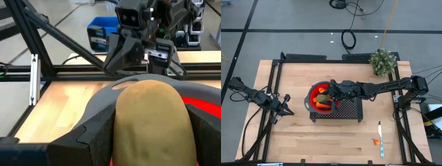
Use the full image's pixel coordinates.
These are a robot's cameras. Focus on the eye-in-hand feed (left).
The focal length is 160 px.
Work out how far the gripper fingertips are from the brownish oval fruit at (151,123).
1.0 in

